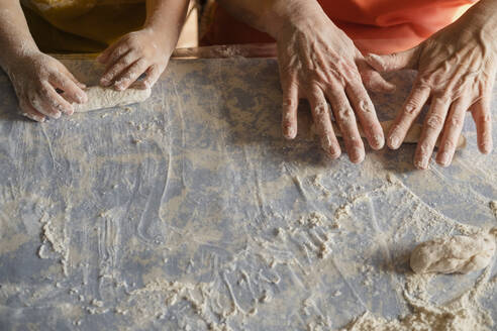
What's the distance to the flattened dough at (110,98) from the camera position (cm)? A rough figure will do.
Roughly 81 cm

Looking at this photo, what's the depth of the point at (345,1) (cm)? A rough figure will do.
Roughly 93 cm

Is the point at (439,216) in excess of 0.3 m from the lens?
Yes

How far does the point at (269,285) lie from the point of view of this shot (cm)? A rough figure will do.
Roughly 69 cm

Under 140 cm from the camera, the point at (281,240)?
Yes

